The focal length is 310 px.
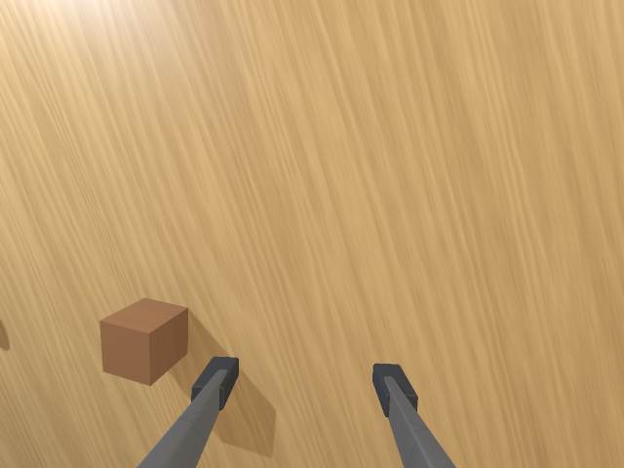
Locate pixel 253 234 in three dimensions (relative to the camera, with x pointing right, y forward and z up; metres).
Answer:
(-0.049, 0.256, 0.000)

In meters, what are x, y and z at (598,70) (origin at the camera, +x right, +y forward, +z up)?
(0.167, 0.179, 0.095)

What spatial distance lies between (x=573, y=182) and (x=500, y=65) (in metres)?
0.086

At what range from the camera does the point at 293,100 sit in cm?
22.6

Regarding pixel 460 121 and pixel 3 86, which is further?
pixel 3 86

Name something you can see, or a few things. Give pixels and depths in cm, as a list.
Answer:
- block [144, 340]: 24.5 cm

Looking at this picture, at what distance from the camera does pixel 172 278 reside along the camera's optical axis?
0.940 feet

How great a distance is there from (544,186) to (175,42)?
287mm

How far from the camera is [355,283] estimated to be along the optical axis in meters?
0.242

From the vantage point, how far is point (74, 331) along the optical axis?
334 millimetres

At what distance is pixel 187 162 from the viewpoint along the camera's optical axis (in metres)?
0.259

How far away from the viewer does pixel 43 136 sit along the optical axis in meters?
0.293

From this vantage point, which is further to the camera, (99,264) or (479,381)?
(99,264)

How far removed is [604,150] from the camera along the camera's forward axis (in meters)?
0.185

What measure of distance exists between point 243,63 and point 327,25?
0.219 ft

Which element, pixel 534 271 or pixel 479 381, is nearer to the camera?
pixel 534 271

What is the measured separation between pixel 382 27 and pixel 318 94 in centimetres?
5.8

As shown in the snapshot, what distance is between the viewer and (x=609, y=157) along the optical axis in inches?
7.29
